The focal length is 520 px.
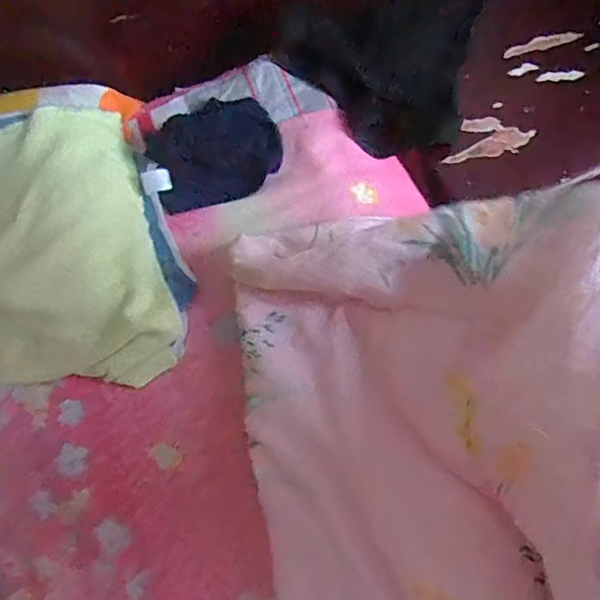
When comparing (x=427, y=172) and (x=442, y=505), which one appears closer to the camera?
(x=442, y=505)

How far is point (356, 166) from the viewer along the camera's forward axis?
2.027ft

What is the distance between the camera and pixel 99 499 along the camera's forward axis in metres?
0.549

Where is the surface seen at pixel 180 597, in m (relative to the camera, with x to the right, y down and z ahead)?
(-0.118, 0.292, 0.512)

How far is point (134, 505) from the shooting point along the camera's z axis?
21.51 inches

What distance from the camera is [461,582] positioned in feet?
1.455

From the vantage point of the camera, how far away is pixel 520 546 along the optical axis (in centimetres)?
45.7

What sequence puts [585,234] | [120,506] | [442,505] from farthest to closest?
[120,506] → [442,505] → [585,234]

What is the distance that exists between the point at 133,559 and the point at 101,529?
4.5 cm

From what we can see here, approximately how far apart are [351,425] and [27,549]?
1.134 ft

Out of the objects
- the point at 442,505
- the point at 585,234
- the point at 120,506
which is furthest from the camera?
the point at 120,506

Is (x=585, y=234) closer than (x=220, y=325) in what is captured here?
Yes

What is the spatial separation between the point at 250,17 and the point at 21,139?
31.1 cm

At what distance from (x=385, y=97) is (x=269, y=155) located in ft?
0.542

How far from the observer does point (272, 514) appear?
1.560 ft

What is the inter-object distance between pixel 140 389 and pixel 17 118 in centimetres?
32.3

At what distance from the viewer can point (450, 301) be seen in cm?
46.9

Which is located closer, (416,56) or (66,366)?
(66,366)

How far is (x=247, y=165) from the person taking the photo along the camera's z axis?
1.980 feet

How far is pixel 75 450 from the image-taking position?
563mm

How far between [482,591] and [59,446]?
44.0 cm

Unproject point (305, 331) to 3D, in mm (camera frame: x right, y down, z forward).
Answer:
(6, 32, 525)

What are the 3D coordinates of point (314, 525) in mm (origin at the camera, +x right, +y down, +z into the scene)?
(13, 202, 470)
